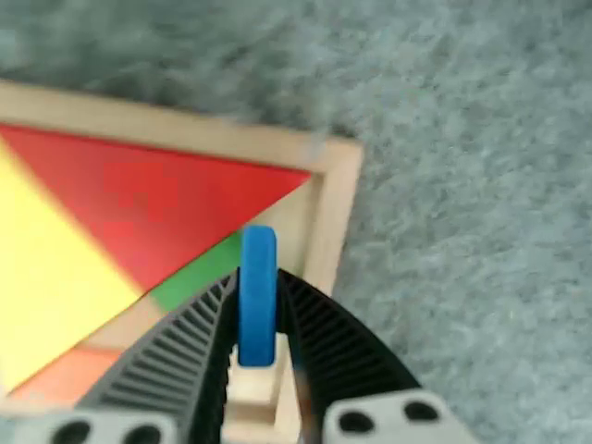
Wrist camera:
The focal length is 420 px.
please estimate depth for the large red triangle at column 166, row 208
Spell it out.
One hundred thirty-one millimetres

Looking at this photo, what's the depth of the tray at column 335, row 208? Spell it out.
One hundred thirty-one millimetres

Determine whether the large yellow triangle at column 46, row 287 is positioned at a distance of less than 80 millimetres from the camera. Write 1 for yes and 0 for no.
0

If you measured straight from the large red triangle at column 166, row 208 to the tray at column 335, row 208 with a ruler, what would you get? Spell it out.
Fifty-three millimetres

distance from camera to the point at column 399, row 80? Spell it out.
One hundred twenty-five millimetres

What distance separates the point at column 513, row 265 from the camera? Spell it out.
One hundred forty-five millimetres

the point at column 523, row 252 or the point at column 25, row 22 nearer to camera
The point at column 25, row 22

